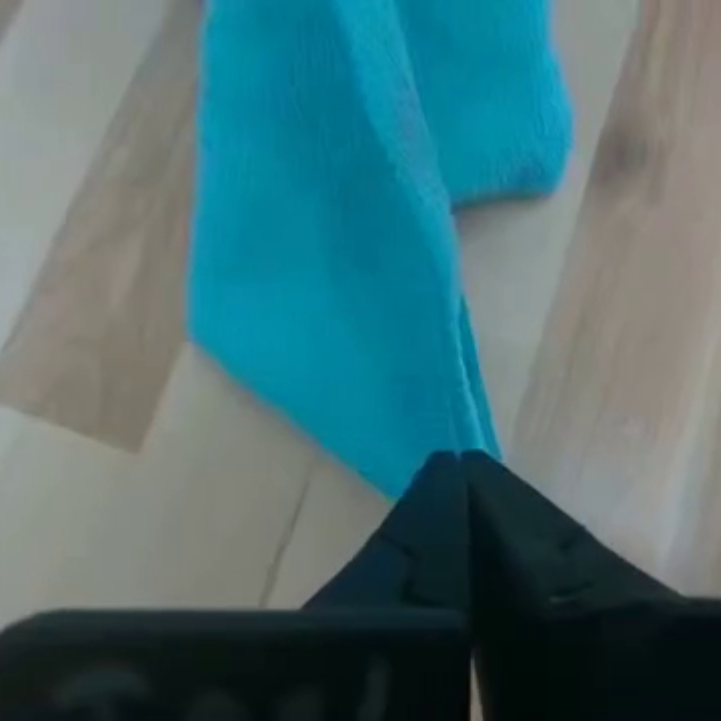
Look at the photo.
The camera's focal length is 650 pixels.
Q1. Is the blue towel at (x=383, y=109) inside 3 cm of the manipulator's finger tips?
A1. no

